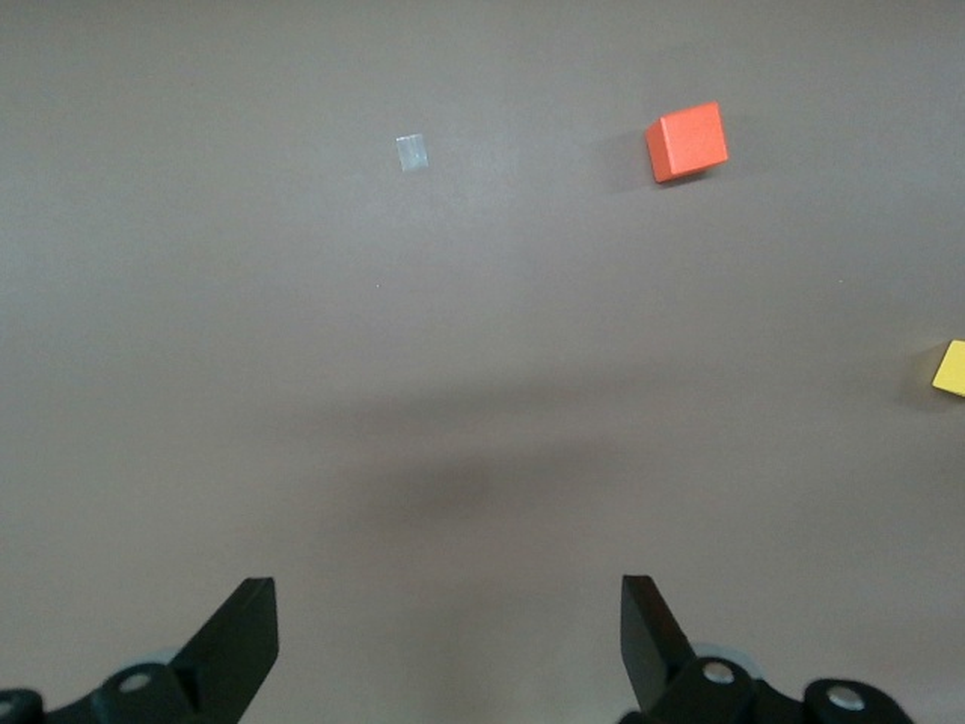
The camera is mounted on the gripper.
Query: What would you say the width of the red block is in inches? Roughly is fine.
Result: 2 inches
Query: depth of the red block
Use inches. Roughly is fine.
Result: 19 inches
